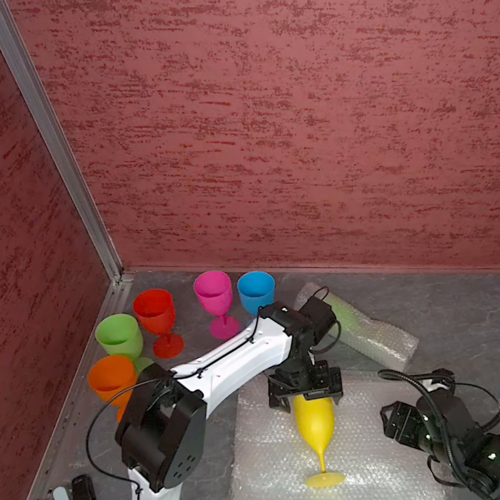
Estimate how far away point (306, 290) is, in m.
1.066
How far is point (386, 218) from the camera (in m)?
1.115
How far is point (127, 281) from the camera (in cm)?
124.1
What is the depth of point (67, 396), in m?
1.033
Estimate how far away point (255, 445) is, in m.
0.883
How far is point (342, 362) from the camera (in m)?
1.042
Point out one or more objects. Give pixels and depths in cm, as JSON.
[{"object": "red wine glass", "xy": [155, 311], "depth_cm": 91.5}]
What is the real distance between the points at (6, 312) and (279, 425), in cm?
56.7
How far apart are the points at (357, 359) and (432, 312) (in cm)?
25.5
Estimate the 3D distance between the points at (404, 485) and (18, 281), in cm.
84.8
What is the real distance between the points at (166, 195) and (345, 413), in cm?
67.8
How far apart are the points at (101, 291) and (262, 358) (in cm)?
80.2
